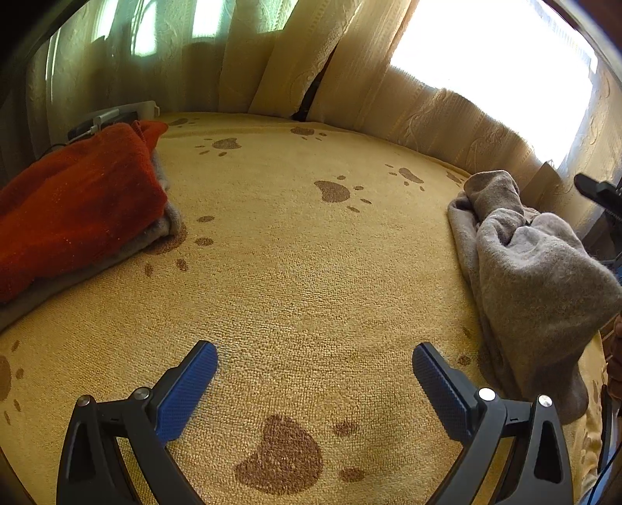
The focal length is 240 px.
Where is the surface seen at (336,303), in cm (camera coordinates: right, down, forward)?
(1.4, 1.9, 14.6)

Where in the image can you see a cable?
[83,133]

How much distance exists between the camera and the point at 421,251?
0.201 metres

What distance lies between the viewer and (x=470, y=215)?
0.244 meters

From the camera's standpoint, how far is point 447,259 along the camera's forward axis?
203 millimetres

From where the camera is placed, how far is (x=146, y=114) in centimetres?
27.4

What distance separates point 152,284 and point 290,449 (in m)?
0.120

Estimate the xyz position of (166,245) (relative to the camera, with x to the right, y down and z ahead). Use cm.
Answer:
(-10.3, -1.9, 14.3)

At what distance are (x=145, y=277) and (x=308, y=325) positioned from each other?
10.7 cm

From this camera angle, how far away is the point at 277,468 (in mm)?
79

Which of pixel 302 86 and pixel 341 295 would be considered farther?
pixel 302 86

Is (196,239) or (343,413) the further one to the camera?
(196,239)

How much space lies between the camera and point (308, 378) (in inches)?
4.41

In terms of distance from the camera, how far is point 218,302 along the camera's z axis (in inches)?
5.00

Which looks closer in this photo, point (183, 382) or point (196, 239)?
point (183, 382)

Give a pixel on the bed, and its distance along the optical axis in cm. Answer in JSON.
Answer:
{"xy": [296, 272], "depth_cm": 15.4}

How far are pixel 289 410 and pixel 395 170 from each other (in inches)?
12.95

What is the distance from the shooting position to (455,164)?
1.360 feet

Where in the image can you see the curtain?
[272, 58]

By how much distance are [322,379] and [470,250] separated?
187 millimetres

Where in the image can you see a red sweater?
(78, 202)
